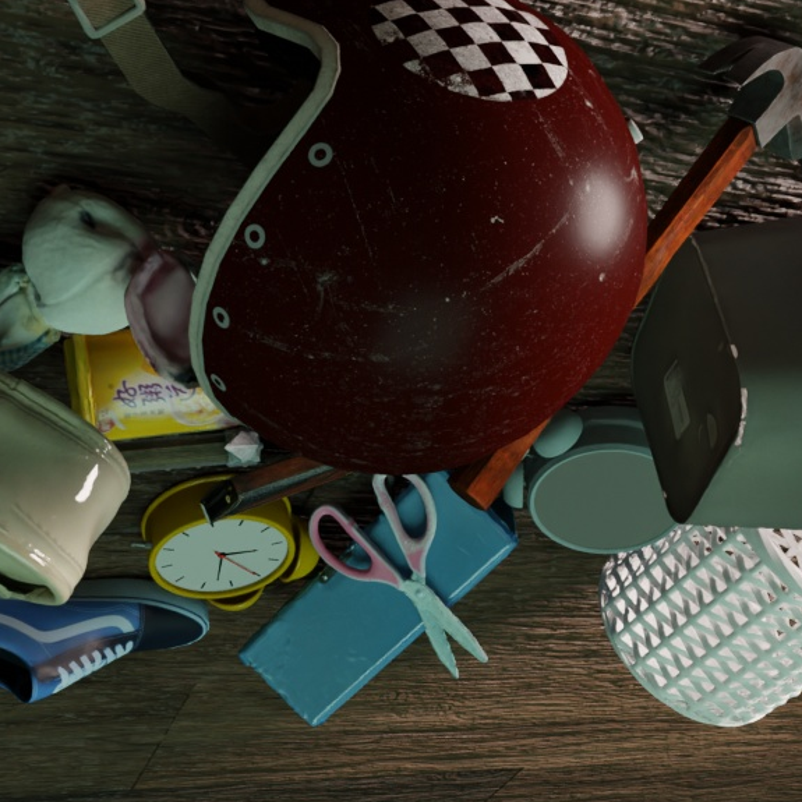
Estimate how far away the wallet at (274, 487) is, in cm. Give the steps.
Edges: (206, 519), (347, 471)
Physical span ≈ 10.3 cm
Span in pixels = sqrt((347 - 206)^2 + (519 - 471)^2) = 149 px
Focal length ≈ 1280 px
Distance from the camera = focal length * physical span / span in pixels = 1280 * 10.3 / 149 = 88.5 cm
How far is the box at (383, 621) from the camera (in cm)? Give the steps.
Edges: (293, 710), (501, 503)
Physical span ≈ 23.4 cm
Span in pixels = sqrt((501 - 293)^2 + (710 - 503)^2) = 293 px
Distance from the camera = focal length * physical span / span in pixels = 1280 * 23.4 / 293 = 102.2 cm
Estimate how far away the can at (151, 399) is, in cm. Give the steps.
Edges: (64, 340), (238, 424)
Physical span ≈ 11.7 cm
Span in pixels = sqrt((238 - 64)^2 + (424 - 340)^2) = 193 px
Distance from the camera = focal length * physical span / span in pixels = 1280 * 11.7 / 193 = 77.6 cm
